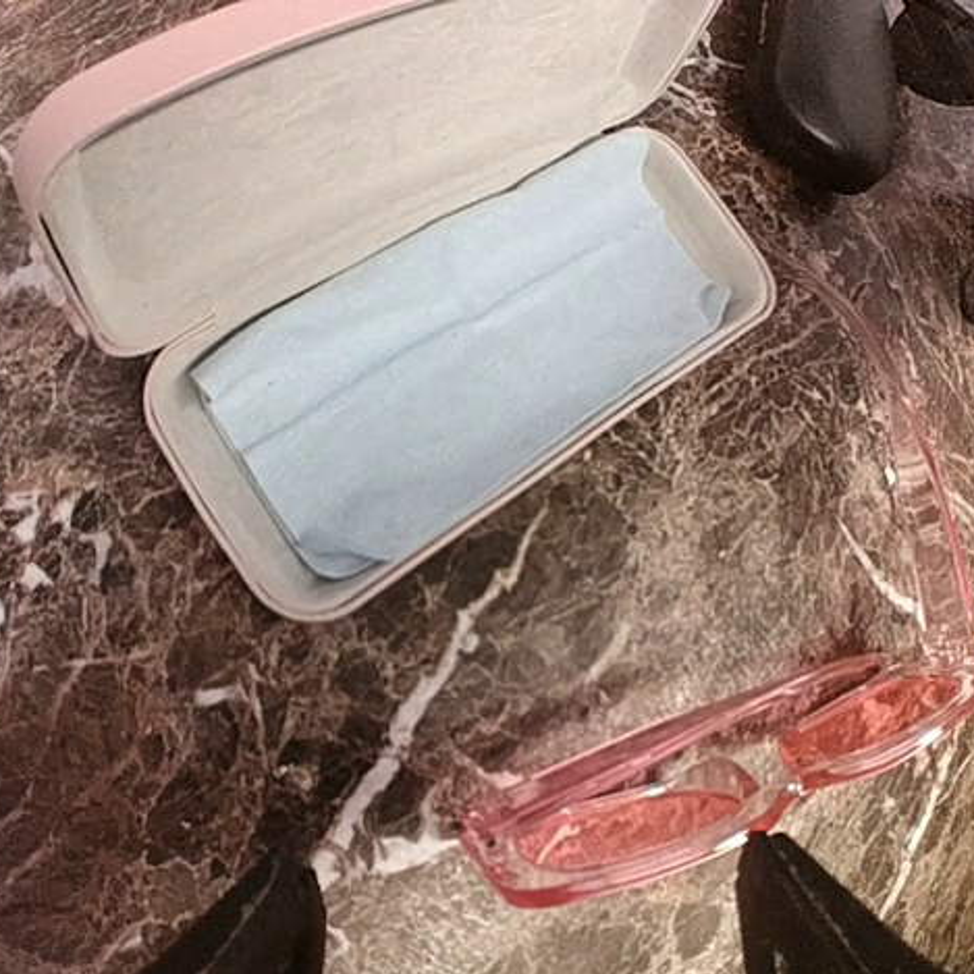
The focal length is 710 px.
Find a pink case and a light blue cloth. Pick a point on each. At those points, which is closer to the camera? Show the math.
Pink case: at (364, 119), depth ≈ 13.4 cm
Light blue cloth: at (393, 395), depth ≈ 16.0 cm
Compare the depths: 13.4 < 16.0
Closer to the camera: pink case
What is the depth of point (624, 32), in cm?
15.8
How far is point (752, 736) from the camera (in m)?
0.179
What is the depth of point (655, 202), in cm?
19.2
